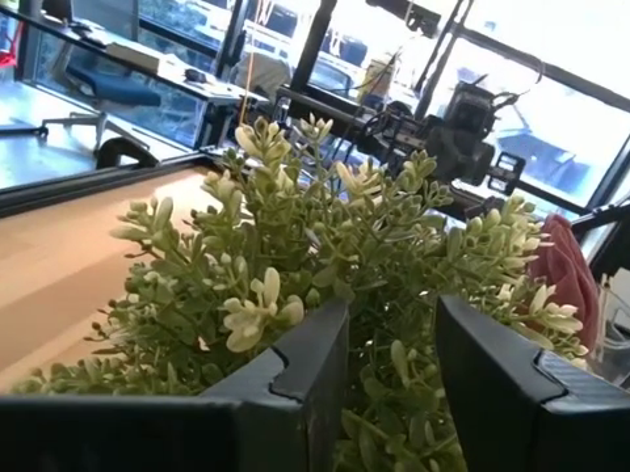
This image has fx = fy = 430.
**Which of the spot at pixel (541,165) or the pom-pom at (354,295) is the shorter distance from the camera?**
not found

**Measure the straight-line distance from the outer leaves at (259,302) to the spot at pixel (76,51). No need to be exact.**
approx. 3.7 m

